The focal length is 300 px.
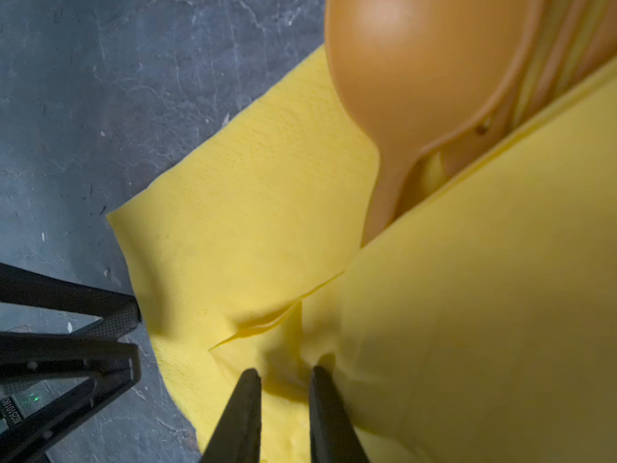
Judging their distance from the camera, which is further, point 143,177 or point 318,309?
point 143,177

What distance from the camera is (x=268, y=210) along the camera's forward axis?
94 mm

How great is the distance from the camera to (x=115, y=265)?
0.150 m

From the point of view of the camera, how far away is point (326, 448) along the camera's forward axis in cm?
6.8

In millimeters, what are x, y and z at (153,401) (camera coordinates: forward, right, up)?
(153, -80, -82)

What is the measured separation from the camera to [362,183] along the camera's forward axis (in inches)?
3.12

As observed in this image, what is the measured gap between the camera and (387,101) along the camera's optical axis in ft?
0.215

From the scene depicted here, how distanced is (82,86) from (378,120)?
0.152 m

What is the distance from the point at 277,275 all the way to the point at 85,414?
0.278 ft

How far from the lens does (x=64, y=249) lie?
0.580ft

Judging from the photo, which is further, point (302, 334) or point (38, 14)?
point (38, 14)

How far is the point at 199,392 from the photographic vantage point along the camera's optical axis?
0.127 m

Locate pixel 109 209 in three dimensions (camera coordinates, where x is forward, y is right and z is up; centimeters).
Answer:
(14.4, -10.0, 1.0)

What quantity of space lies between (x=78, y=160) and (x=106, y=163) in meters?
0.028

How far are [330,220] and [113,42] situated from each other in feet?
0.400

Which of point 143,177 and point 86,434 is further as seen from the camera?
point 86,434

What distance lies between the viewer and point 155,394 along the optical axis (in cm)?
15.1

